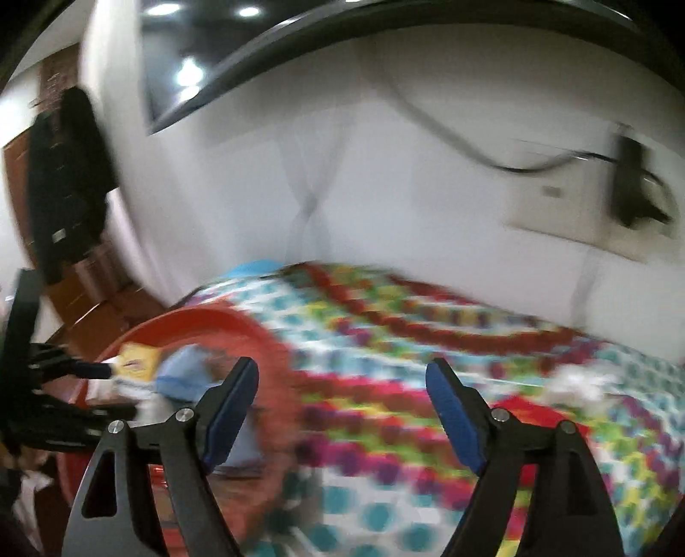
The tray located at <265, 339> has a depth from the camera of 10.5 in.
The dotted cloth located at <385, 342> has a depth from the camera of 10.9 in.
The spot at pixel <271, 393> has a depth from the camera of 9.5 in.
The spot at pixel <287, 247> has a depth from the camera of 16.9 in.
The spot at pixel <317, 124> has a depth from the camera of 10.8 in.
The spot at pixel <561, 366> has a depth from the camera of 7.8 in.
